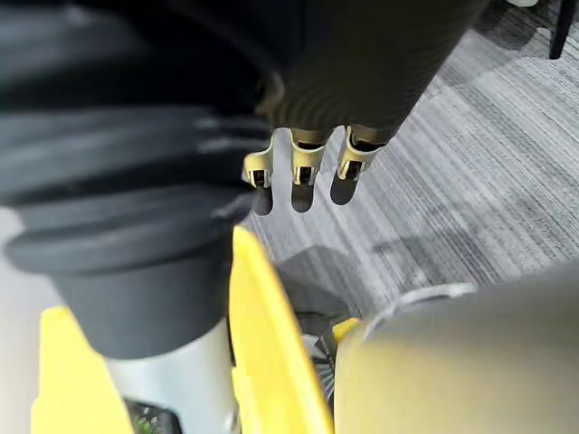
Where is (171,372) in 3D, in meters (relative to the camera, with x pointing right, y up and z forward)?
(-0.026, -0.034, 0.065)

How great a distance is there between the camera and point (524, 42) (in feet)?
1.75

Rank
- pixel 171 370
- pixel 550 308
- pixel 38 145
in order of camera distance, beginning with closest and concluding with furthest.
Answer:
1. pixel 38 145
2. pixel 171 370
3. pixel 550 308

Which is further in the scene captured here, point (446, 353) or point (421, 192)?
point (421, 192)

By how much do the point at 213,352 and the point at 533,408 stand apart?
0.340 feet

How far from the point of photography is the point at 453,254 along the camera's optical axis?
1.660 ft

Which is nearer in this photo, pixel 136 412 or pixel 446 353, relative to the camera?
pixel 136 412

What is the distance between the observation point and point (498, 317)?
0.12 meters

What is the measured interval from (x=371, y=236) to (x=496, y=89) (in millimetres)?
380

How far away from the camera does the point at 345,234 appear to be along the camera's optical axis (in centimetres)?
61.5

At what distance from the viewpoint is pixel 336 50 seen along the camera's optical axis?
2.18 inches

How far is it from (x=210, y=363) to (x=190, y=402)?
1.1 centimetres

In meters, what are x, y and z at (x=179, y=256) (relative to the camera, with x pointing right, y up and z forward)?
(-0.021, -0.006, 0.056)

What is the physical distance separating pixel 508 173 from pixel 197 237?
24.66 inches

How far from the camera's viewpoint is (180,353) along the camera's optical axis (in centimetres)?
6.5

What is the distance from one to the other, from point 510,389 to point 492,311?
0.04 metres

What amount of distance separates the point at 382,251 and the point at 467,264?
0.15 m

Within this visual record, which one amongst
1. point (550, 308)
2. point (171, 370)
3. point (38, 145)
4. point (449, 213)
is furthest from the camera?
point (449, 213)

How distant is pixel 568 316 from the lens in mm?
104

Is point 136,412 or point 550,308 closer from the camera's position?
point 136,412

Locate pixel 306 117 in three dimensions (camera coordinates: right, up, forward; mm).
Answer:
(7, 31, 77)

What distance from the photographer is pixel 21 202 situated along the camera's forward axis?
46mm

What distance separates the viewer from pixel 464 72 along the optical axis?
581 millimetres
